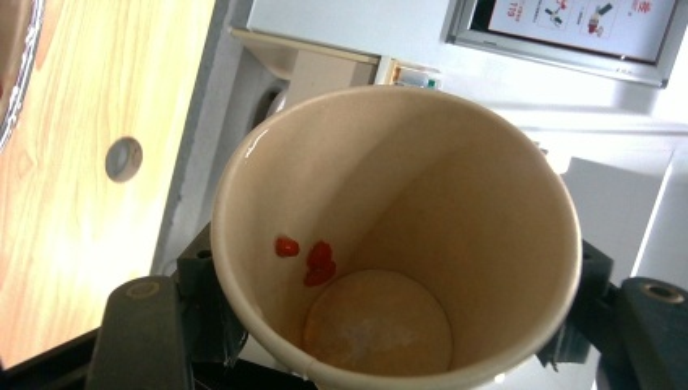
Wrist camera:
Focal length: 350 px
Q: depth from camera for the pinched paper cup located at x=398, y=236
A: Around 5.6 inches
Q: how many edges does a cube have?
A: twelve edges
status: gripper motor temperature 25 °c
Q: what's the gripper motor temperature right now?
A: the gripper motor is at 25 °c.
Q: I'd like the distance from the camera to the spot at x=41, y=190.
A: Around 11.4 inches
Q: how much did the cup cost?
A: i can't tell the cup's price from a photo.
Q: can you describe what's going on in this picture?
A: a pale cup is held between two dark gripper fingers, and we're looking down into it at a few small red pieces. there's a light wood-grain surface with a round hole on the left, and white and grey surfaces with a framed sign on the right.
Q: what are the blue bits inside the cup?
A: the bits inside the cup are actually red, not blue, and they look like small dried berries or something similar.
